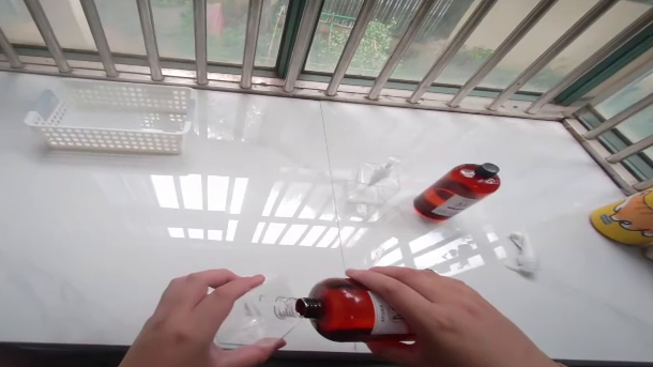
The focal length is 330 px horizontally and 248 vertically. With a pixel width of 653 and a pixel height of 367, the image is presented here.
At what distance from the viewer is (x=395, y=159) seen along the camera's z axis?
0.54 meters

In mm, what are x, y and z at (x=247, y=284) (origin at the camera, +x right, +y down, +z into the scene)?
(-71, 119, 280)

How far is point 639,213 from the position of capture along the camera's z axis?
2.140 feet

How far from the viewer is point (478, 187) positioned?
22.16 inches

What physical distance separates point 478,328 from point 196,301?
220 millimetres

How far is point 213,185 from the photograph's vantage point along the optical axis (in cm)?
113.6

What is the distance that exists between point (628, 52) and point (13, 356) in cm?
137.1

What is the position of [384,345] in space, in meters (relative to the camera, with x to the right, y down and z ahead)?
(0.051, 0.198, 0.310)

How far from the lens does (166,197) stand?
1197 mm

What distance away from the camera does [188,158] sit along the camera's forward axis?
94.2 cm

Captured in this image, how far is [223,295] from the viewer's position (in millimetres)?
259

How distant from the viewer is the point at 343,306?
28.8 centimetres

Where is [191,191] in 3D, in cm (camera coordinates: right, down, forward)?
(-51.2, 4.0, 117.6)

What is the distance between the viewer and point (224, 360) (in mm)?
248
